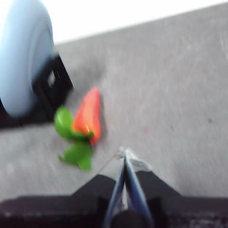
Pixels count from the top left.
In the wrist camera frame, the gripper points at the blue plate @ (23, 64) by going up.
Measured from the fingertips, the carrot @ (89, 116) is 194 millimetres away.
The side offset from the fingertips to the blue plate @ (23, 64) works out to 140 millimetres to the left.
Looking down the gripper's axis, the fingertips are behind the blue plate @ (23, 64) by 184 millimetres.
